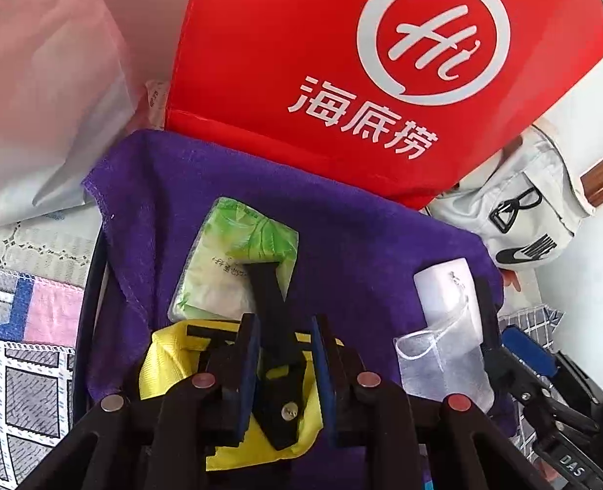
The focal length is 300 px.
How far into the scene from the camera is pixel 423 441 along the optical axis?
66 mm

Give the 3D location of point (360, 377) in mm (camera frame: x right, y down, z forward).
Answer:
(18, 38, 80)

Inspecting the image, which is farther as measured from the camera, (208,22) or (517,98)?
(517,98)

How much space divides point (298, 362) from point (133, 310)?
9.0 cm

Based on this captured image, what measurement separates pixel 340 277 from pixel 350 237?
0.033m

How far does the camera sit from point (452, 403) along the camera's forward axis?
66 mm

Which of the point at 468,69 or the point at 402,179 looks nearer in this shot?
the point at 468,69

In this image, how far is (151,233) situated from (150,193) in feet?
0.074

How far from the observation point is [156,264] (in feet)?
0.504

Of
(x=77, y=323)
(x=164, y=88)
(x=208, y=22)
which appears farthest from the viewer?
(x=164, y=88)

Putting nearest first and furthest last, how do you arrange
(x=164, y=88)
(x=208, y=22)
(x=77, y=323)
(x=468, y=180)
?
(x=208, y=22)
(x=77, y=323)
(x=164, y=88)
(x=468, y=180)

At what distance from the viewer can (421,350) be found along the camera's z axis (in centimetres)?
20.0

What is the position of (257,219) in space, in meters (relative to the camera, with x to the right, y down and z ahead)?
(-0.025, -0.015, 0.171)

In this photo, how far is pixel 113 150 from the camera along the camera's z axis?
0.131 meters

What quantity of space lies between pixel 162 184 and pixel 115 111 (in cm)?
5.3

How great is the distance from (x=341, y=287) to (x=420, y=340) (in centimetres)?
7.2

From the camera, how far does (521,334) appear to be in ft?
0.612

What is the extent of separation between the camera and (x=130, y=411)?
0.063 metres

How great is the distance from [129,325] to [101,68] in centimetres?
13.3

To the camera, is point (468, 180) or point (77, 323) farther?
point (468, 180)

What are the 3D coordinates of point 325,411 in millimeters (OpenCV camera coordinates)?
(7, 46, 75)

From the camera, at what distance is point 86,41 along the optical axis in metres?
0.083

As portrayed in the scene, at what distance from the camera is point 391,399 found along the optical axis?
0.070 metres
